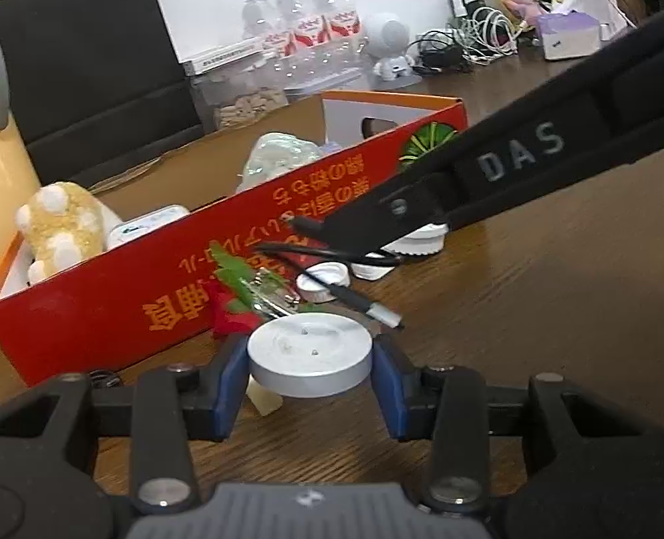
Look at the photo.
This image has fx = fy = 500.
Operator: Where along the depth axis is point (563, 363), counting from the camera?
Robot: 19.1cm
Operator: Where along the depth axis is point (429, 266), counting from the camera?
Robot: 28.7cm
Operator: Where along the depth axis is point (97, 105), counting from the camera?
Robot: 56.0cm
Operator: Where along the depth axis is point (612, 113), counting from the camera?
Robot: 8.3cm
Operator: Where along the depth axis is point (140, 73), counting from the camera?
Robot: 56.9cm
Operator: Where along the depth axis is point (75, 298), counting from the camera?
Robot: 24.3cm
